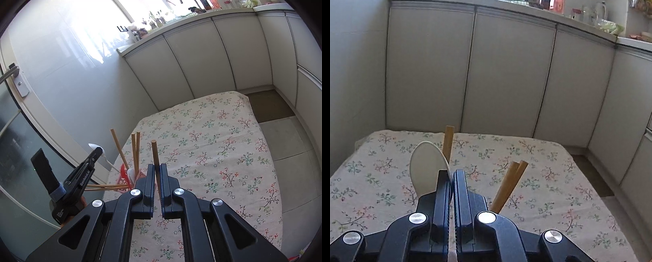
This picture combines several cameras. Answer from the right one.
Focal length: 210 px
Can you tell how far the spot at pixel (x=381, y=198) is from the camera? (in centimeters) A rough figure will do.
35 cm
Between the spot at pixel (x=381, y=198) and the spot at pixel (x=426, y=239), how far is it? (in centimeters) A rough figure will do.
34 cm
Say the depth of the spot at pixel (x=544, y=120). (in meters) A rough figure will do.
1.15 m
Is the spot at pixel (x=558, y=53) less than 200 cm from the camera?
yes
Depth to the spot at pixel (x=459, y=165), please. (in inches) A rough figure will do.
19 in
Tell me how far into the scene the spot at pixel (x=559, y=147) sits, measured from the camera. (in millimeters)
660 mm
